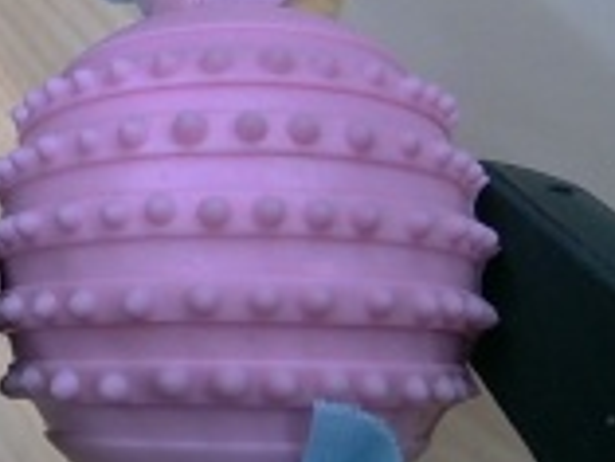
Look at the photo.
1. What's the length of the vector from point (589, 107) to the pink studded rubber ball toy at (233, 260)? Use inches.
~5.4in.
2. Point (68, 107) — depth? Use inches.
~3.3in.
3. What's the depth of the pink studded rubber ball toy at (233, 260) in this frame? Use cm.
~7.5cm.
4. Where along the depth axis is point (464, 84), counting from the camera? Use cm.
~21.6cm.
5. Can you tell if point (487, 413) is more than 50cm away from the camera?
No.
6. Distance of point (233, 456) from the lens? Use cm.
~7.6cm.
